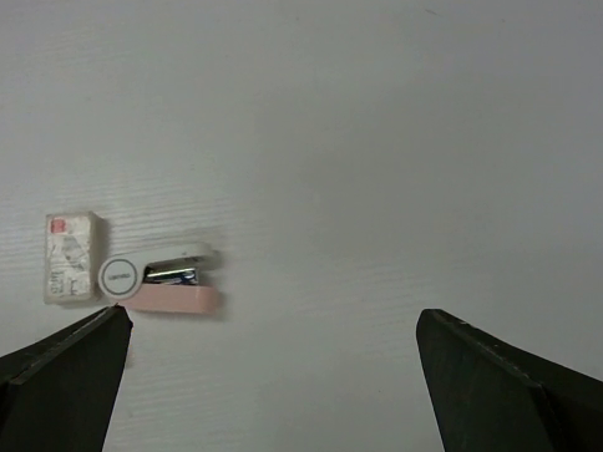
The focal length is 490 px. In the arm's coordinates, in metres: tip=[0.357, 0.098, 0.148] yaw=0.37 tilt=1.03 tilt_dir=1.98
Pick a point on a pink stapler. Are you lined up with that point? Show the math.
Pink stapler: at (156, 280)
Spot straight below the gripper: (288, 328)
Gap right in the image ≈ -0.075 m
Gap up in the image ≈ 0.027 m
Image right, in the arm's axes = (cos(yaw), sin(yaw)) = (cos(0.37), sin(0.37)) = (0.932, 0.362)
Image up, in the arm's axes = (-sin(yaw), cos(yaw)) = (-0.362, 0.932)
Move = gap right × image right + gap up × image up = -0.075 × (0.932, 0.362) + 0.027 × (-0.362, 0.932) = (-0.080, -0.002) m
New position = tip + move = (0.357, 0.098) + (-0.080, -0.002) = (0.277, 0.096) m
Distance to move = √((-0.080)² + (-0.002)²) = 0.080 m
Lined up (within 0.02 m)? 0.080 ≥ 0.02, so no
